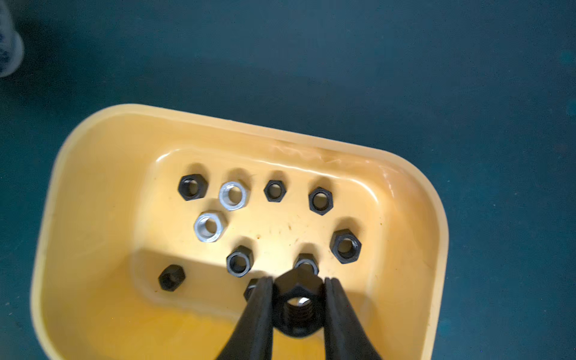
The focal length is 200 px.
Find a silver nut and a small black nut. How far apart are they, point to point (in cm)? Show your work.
Silver nut: at (207, 235), depth ≈ 18.2 cm
Small black nut: at (171, 279), depth ≈ 18.1 cm
Difference in the image plane ≈ 4.9 cm
Depth difference = 18.2 − 18.1 = 0.1 cm
Straight-line distance = √(difference in the image plane² + depth difference²) = √(4.9² + 0.1²) = 4.9 cm
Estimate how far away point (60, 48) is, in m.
0.20
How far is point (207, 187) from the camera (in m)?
0.19
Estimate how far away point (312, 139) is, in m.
0.12
